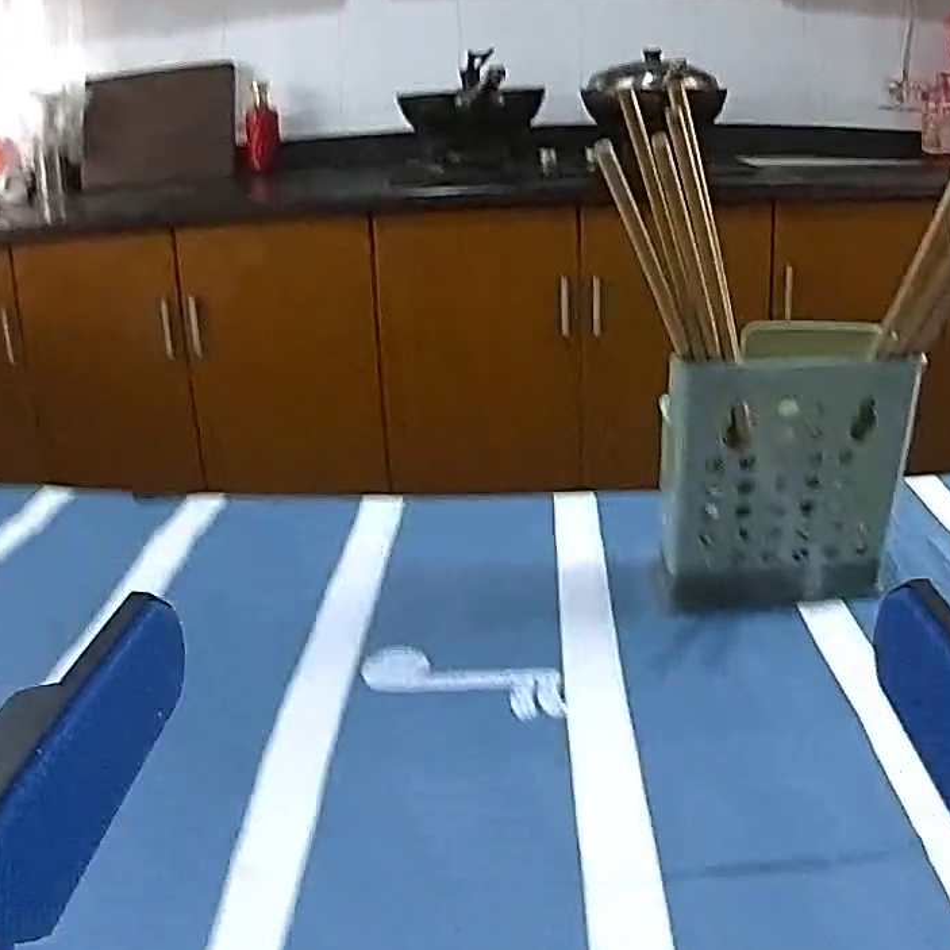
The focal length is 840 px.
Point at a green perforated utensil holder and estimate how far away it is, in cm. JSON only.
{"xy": [784, 454], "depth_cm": 41.5}
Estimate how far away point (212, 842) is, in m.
0.27
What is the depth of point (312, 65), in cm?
196.1
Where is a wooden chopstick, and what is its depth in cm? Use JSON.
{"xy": [641, 241], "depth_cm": 36.3}
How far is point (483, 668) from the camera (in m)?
0.40
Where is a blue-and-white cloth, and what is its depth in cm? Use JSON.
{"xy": [499, 893], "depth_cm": 25.9}
